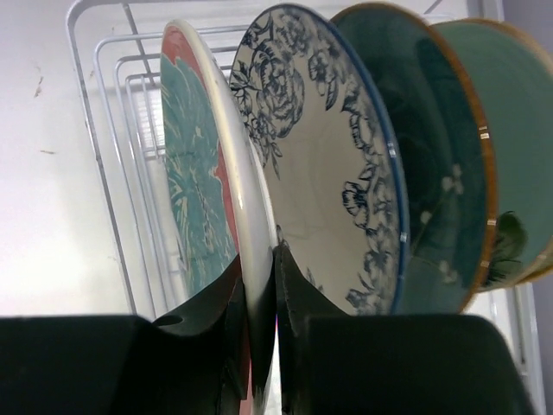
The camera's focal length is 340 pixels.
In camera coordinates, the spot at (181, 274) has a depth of 320 millimeters.
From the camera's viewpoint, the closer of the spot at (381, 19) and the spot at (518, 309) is the spot at (381, 19).
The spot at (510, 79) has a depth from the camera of 195 millimeters.
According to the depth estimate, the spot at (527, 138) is 192 millimeters from the camera.
